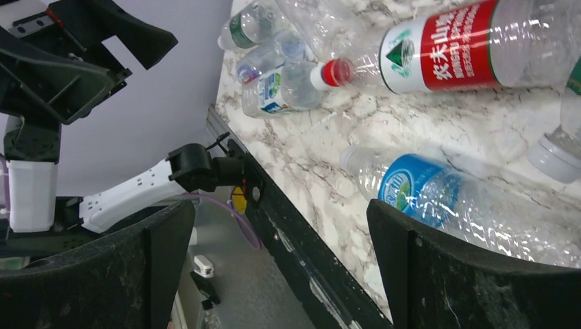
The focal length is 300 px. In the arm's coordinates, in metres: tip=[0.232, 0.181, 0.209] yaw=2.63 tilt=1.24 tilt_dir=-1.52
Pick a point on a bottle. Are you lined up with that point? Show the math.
Bottle: at (458, 205)
Going straight down, the gripper lands at: (453, 192)
Error right in the picture ≈ -0.004 m
Error up in the picture ≈ -0.011 m
Picture right, in the arm's axes = (cos(yaw), sin(yaw)) = (cos(2.63), sin(2.63)) = (-0.872, 0.490)
Picture up, in the arm's axes = (-sin(yaw), cos(yaw)) = (-0.490, -0.872)
Move = error right × picture right + error up × picture up = -0.004 × (-0.872, 0.490) + (-0.011) × (-0.490, -0.872) = (0.009, 0.008) m
Target = tip + move = (0.232, 0.181) + (0.009, 0.008) = (0.241, 0.189) m
Distance to move = √(0.009² + 0.008²) = 0.012 m
Lined up (within 0.02 m)? 0.012 < 0.02, so yes
